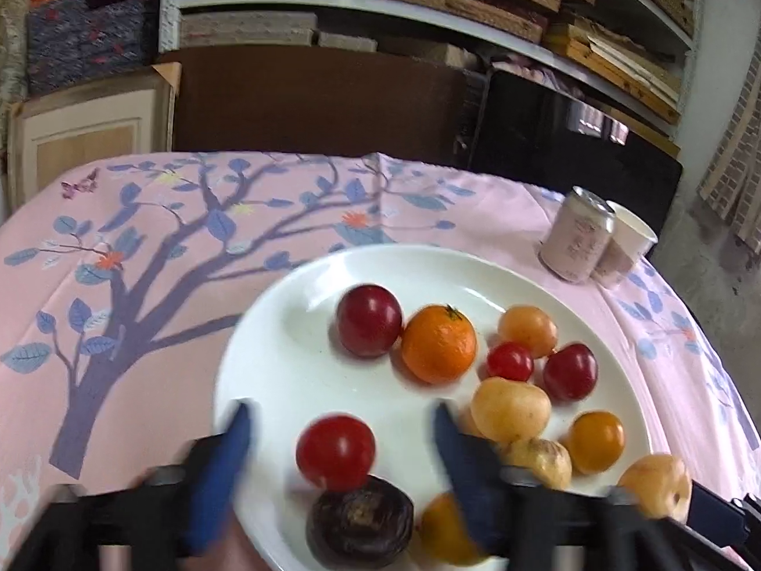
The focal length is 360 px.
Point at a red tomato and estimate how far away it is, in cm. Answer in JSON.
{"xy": [335, 453], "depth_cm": 11.5}
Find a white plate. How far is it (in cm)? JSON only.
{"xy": [280, 361], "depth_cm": 19.0}
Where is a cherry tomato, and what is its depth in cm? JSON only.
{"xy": [509, 361], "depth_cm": 19.3}
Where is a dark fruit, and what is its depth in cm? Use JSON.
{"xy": [364, 526], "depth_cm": 11.9}
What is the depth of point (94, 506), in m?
0.061
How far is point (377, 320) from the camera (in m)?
0.193
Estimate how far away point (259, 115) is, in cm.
86.3
